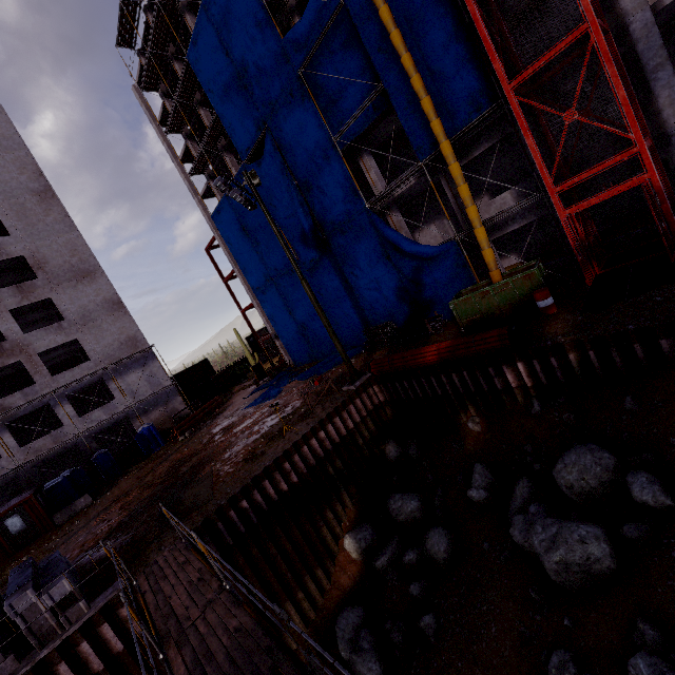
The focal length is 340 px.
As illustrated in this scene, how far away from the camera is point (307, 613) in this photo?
12.4 m

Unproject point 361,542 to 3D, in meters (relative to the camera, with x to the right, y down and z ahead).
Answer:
(0.90, 7.78, 12.80)

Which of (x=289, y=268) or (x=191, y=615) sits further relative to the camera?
(x=289, y=268)

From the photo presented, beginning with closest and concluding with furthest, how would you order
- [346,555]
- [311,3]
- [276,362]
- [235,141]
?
[346,555] → [311,3] → [235,141] → [276,362]

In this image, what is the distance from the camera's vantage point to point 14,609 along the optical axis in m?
8.47

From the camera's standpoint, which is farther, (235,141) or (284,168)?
(235,141)

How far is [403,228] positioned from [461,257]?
5.00 metres

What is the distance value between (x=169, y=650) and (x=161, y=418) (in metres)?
28.8

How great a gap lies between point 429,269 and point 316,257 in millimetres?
8375

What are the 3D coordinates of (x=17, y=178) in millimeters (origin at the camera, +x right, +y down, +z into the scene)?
(-27831, -13801, 29344)

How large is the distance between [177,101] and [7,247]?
18.5m

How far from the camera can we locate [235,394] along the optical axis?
35500 mm

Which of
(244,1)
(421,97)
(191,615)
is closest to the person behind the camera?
(191,615)

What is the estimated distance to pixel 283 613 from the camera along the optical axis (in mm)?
3990

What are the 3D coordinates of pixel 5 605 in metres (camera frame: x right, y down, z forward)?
(-8.29, 6.71, 8.44)

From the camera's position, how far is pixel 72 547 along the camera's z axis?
1538 centimetres

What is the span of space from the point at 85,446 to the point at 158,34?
3310 centimetres

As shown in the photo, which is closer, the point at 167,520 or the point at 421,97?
the point at 167,520

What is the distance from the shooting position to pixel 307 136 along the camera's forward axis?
19922mm

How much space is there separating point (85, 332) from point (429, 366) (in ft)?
100

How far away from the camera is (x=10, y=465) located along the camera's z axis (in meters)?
25.3

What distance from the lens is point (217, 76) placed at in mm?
22625

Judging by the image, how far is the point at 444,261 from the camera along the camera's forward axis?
57.6 ft
